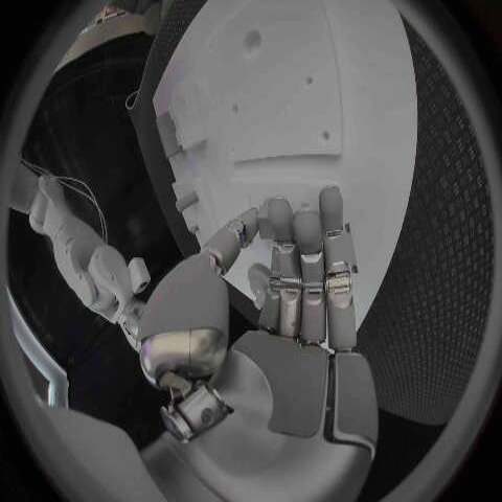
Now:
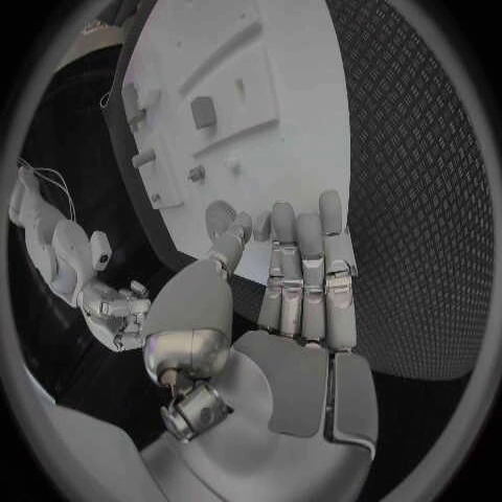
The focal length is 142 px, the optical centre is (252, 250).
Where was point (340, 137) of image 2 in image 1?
[376, 277]
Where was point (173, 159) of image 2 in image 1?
[218, 210]
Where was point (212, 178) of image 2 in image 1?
[260, 248]
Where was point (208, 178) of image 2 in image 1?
[256, 245]
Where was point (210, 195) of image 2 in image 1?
[256, 256]
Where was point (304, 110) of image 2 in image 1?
[357, 250]
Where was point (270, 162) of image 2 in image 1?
hidden
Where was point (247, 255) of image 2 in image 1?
hidden
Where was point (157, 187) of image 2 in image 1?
[196, 221]
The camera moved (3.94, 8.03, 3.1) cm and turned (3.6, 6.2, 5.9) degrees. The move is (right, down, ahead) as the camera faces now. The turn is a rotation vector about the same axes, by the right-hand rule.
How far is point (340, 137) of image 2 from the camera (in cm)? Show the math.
In image 1: (376, 277)
Lens distortion: too large to triangulate
Estimated depth: about 7.9 cm
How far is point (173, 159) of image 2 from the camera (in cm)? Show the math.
In image 1: (218, 210)
Lens distortion: too large to triangulate
Estimated depth: about 17.8 cm
